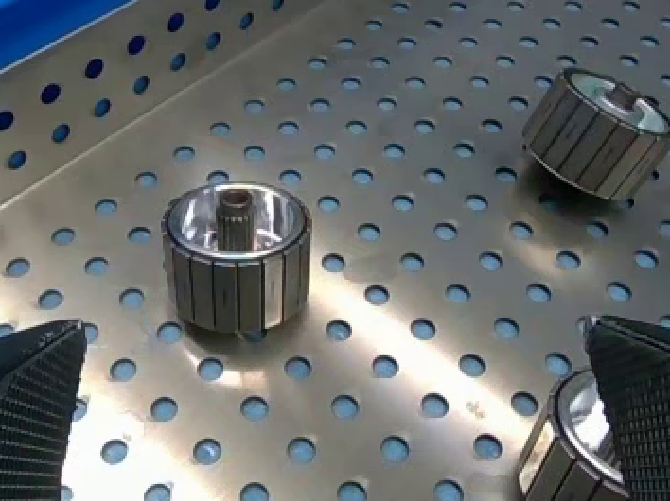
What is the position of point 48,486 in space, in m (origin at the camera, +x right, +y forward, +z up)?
(-0.033, 0.083, -0.027)

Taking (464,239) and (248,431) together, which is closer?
(248,431)

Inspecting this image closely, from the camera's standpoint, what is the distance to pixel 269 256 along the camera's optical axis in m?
0.182

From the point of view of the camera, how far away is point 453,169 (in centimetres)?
24.9

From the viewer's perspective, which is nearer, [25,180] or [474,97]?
[25,180]

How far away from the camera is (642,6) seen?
0.318 meters

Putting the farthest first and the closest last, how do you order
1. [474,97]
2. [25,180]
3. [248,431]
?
[474,97]
[25,180]
[248,431]

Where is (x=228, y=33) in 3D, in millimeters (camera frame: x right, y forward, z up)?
(-38, 259, 76)

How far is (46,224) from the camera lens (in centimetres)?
21.7

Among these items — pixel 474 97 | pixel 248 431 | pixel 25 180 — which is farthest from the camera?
pixel 474 97

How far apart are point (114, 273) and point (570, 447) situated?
0.416 feet

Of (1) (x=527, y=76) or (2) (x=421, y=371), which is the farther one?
(1) (x=527, y=76)

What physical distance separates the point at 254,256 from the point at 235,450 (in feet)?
0.158

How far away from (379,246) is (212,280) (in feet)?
0.199

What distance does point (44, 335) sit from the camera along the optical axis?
0.087 m

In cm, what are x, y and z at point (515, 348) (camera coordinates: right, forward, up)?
(4.8, 20.9, -2.7)

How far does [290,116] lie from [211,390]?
0.348 feet

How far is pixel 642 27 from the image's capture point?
309 millimetres

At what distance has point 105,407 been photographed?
18.4 cm

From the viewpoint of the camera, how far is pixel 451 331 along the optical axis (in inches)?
8.28

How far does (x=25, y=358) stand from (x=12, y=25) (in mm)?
145

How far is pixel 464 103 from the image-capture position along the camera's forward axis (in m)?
0.270

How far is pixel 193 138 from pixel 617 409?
176 millimetres
